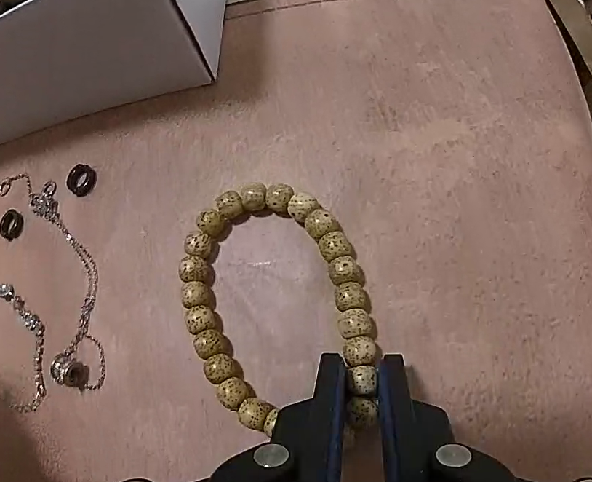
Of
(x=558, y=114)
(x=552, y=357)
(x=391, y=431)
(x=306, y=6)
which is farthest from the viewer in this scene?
(x=306, y=6)

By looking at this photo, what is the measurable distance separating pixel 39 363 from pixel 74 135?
0.103 metres

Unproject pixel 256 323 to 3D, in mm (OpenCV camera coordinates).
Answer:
(-13, 26, 143)

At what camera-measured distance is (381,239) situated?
0.472 feet

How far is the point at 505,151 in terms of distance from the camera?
14.5 centimetres

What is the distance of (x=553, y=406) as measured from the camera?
0.115 meters

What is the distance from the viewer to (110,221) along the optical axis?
16.8cm

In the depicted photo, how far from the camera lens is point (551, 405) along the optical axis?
0.377 feet

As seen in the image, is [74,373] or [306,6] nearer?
[74,373]

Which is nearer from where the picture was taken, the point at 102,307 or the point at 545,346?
the point at 545,346

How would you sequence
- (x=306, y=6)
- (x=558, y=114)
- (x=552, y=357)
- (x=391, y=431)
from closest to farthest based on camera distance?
(x=391, y=431), (x=552, y=357), (x=558, y=114), (x=306, y=6)

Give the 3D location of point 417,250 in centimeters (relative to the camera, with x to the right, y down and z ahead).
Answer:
(3.9, 0.3, 14.0)

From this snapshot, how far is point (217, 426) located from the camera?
0.134 m

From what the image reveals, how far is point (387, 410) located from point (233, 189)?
0.322 feet

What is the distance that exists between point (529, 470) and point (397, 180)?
0.345ft

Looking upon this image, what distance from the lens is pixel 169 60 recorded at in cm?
16.4

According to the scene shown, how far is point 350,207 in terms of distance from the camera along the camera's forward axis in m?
0.150

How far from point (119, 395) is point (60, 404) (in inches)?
1.19

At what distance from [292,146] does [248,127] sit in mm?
21

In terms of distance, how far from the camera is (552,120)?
146 millimetres

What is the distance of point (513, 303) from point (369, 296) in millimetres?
46

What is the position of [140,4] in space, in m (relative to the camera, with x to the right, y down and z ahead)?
(-0.057, -0.081, 0.135)

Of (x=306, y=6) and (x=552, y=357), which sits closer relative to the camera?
(x=552, y=357)
